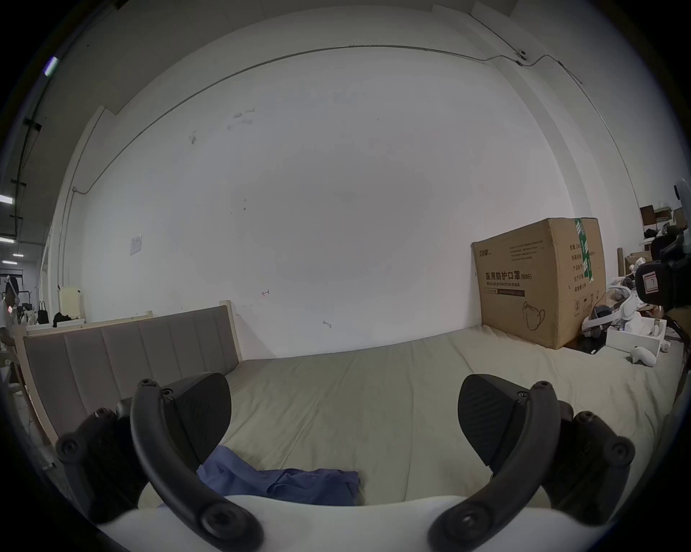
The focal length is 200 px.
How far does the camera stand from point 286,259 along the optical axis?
3.726 ft

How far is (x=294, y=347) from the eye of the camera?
1.124m

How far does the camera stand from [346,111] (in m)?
1.138

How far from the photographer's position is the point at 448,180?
1093mm

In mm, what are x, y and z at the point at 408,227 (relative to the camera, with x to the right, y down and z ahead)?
(355, -282, 1107)

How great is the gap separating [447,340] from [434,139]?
126.7cm

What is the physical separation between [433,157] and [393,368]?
49.14 inches

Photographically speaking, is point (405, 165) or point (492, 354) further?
point (405, 165)

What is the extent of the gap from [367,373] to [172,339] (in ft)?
2.687

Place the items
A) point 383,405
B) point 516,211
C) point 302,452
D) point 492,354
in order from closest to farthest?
point 302,452 < point 383,405 < point 492,354 < point 516,211

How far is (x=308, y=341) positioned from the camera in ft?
3.677

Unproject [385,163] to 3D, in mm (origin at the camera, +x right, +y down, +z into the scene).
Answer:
(244, -694, 1117)

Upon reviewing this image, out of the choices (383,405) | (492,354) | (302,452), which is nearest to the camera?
(302,452)

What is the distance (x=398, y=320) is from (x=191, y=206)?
1.622 metres

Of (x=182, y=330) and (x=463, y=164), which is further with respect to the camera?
(x=463, y=164)

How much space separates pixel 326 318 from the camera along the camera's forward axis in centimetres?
111.9

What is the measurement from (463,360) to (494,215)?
982 mm

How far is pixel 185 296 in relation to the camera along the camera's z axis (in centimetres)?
115.9

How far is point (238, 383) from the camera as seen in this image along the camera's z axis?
766 mm

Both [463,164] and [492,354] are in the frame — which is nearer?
[492,354]

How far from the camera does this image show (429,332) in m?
1.089

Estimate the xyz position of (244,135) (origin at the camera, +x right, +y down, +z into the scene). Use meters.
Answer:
(-0.753, -1.059, 1.168)

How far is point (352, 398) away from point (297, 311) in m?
0.649
